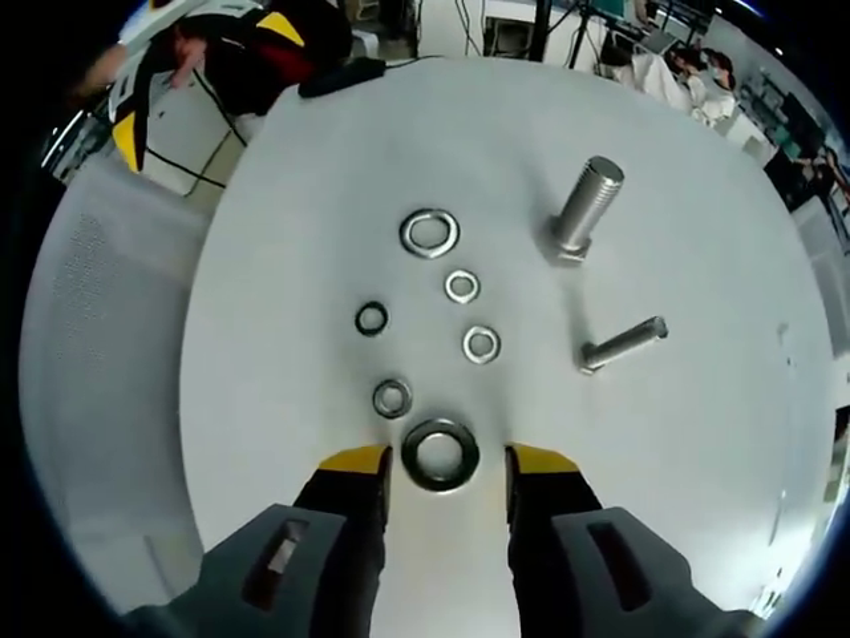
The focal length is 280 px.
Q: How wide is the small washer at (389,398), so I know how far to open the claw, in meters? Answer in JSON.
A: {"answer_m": 0.019}
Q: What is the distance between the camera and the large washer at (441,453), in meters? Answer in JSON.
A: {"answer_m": 0.126}
